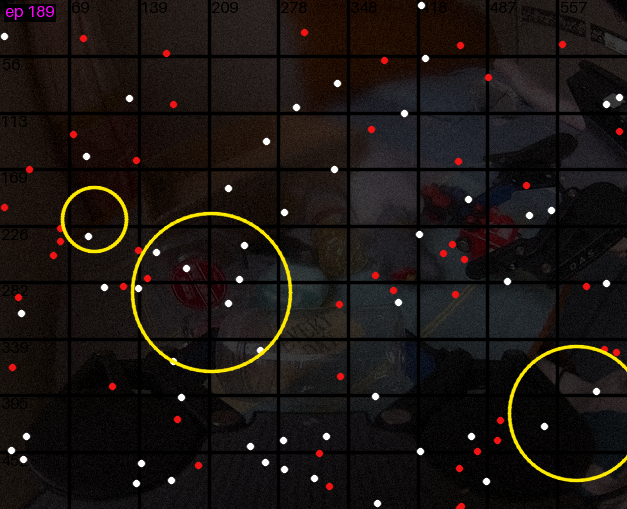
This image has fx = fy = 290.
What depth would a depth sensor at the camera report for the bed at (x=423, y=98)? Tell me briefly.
The depth of the bed at (x=423, y=98) is 88.5 cm.
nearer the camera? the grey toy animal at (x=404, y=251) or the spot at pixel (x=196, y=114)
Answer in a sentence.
Of the grey toy animal at (x=404, y=251) and the spot at pixel (x=196, y=114), the camera is closer to the grey toy animal at (x=404, y=251).
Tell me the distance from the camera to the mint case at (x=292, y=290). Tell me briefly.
The mint case at (x=292, y=290) sits 22.1 cm from the camera.
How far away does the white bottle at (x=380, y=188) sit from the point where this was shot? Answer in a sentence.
From where the picture was taken, the white bottle at (x=380, y=188) is about 25.7 cm away.
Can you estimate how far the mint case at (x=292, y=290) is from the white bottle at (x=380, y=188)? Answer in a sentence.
The distance of the white bottle at (x=380, y=188) from the mint case at (x=292, y=290) is about 12.4 cm.
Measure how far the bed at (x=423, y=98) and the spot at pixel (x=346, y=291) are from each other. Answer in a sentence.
The distance of the bed at (x=423, y=98) from the spot at pixel (x=346, y=291) is about 97.2 cm.
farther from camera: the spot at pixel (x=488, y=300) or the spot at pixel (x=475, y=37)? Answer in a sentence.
As for the spot at pixel (x=488, y=300) and the spot at pixel (x=475, y=37), the farther away is the spot at pixel (x=475, y=37).
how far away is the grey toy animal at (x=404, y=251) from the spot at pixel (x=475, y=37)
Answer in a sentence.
A string stretched from the spot at pixel (x=475, y=37) to the grey toy animal at (x=404, y=251) would measure 206.1 cm.
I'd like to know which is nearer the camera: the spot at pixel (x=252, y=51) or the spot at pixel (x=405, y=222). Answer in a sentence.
In the depth comparison of the spot at pixel (x=252, y=51) and the spot at pixel (x=405, y=222), the closer one is the spot at pixel (x=405, y=222).
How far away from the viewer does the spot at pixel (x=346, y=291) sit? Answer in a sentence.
From the lens, the spot at pixel (x=346, y=291) is about 24.1 cm away.
